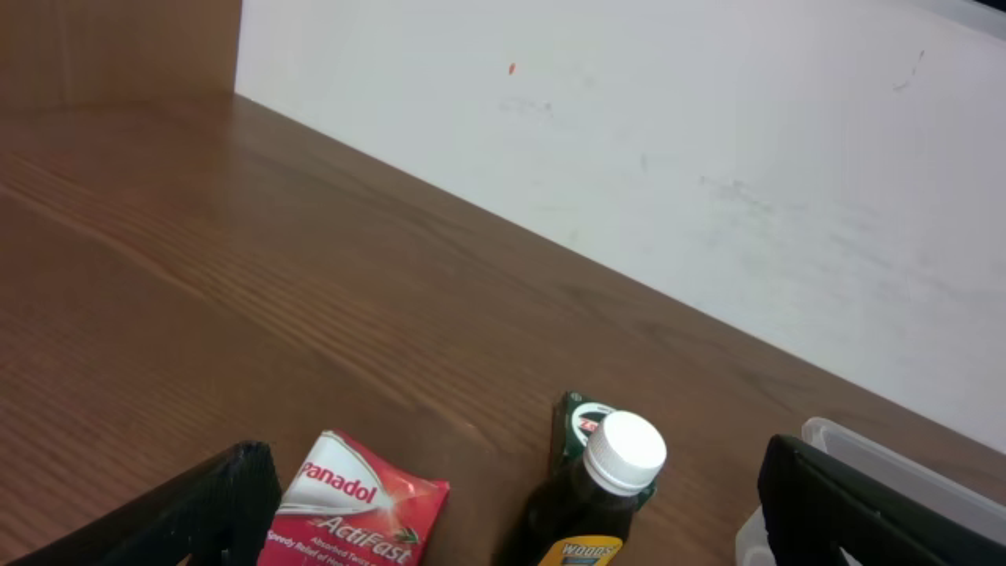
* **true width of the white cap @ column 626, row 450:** 2.9 cm
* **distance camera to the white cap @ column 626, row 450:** 20.4 cm
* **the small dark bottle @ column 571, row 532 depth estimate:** 21.7 cm
